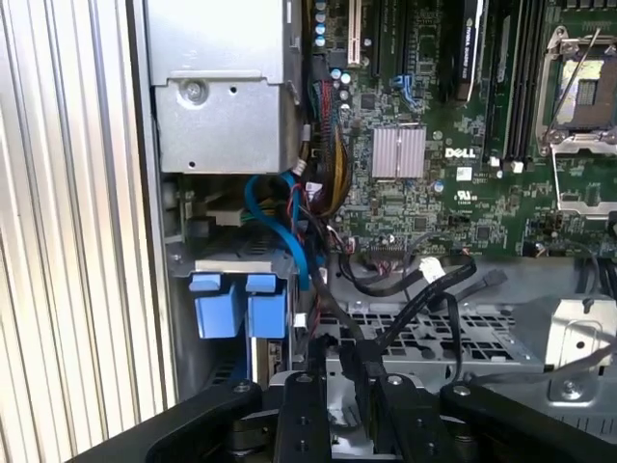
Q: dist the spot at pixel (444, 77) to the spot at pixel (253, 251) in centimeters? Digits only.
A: 19.0
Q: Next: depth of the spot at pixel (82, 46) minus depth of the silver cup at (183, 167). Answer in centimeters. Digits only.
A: no silver cup in this image
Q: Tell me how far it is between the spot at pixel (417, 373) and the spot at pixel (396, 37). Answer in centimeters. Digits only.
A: 26.8
